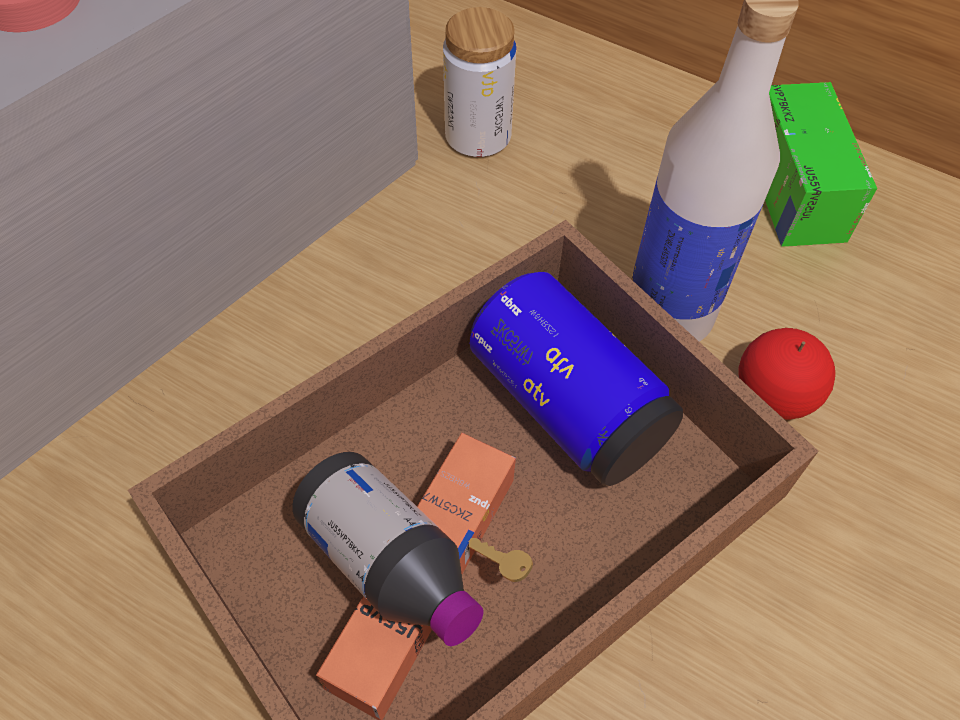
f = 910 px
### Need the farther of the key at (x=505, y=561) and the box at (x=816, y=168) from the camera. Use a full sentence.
Given the key at (x=505, y=561) and the box at (x=816, y=168), the farther one from the lens is the box.

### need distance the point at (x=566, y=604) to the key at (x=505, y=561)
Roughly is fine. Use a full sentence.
distance from the point at (x=566, y=604) to the key at (x=505, y=561) is roughly 7 cm

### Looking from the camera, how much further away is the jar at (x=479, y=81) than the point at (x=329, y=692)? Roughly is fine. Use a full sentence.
Depth-wise, the jar at (x=479, y=81) exceeds the point at (x=329, y=692) by 18 cm.

